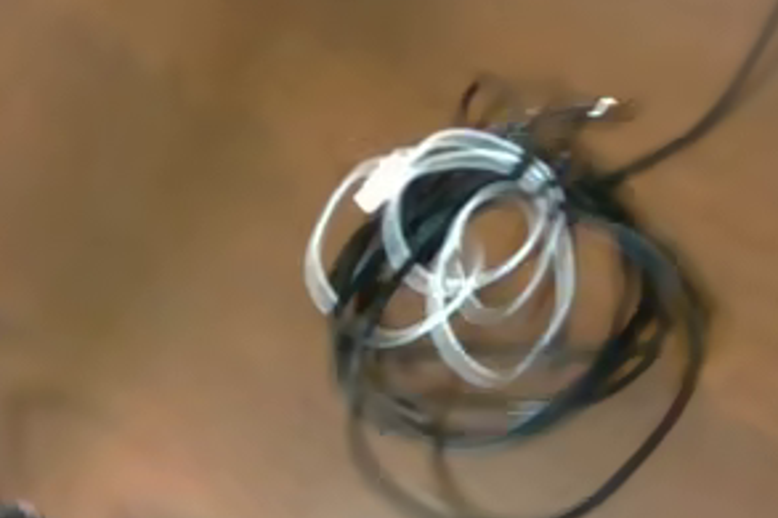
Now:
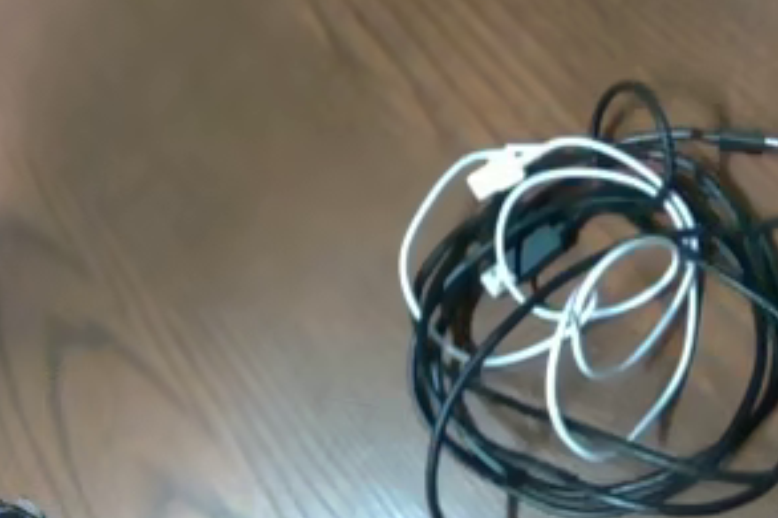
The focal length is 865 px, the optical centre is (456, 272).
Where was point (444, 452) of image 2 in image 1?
[373, 424]
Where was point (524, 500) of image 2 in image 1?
[447, 445]
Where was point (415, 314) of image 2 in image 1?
[329, 311]
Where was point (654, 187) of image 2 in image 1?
[518, 155]
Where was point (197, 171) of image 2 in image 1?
[131, 237]
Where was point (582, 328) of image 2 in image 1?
[476, 291]
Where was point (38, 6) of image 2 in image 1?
out of view
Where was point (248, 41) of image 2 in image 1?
[166, 123]
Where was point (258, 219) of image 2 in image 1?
[189, 265]
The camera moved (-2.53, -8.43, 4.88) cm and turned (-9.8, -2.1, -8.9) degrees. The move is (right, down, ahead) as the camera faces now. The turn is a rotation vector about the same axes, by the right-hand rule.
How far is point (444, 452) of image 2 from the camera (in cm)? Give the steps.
Same point in image 1: (373, 424)
Lens distortion: small
With the camera's turn undone = (373, 424) rotated by (9.8, 2.1, 8.9) degrees = (395, 263)
Parallax in y = 263 − 452 = -189 px
Pixels from centre = 263 − 272 = -9 px
Depth = (focal length × move down − pixels from centre × move ahead) / parallax = (865 × (-8.43) − (-9) × 4.88) / (-189) = (-7291.95 − (-43.92)) / (-189) = -7248.03 / (-189) = 38.3 cm
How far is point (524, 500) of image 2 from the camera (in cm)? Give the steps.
Same point in image 1: (447, 445)
Lens distortion: small
With the camera's turn undone = (447, 445) rotated by (9.8, 2.1, 8.9) degrees = (464, 294)
Parallax in y = 294 − 500 = -206 px
Pixels from centre = 294 − 272 = 22 px
Depth = (focal length × move down − pixels from centre × move ahead) / parallax = (865 × (-8.43) − 22 × 4.88) / (-206) = (-7291.95 − 107.36) / (-206) = -7399.31 / (-206) = 35.9 cm
